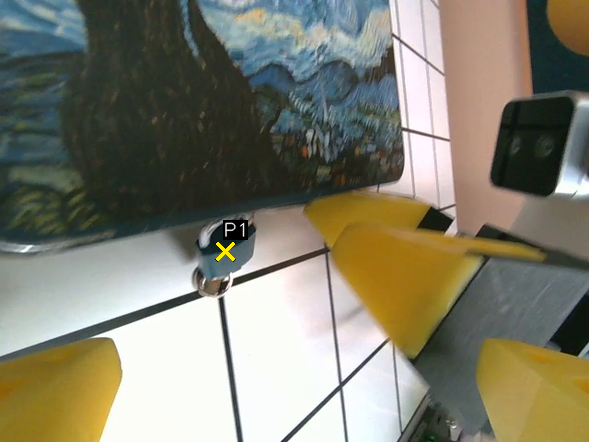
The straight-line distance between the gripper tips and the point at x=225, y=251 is 6.7 cm.
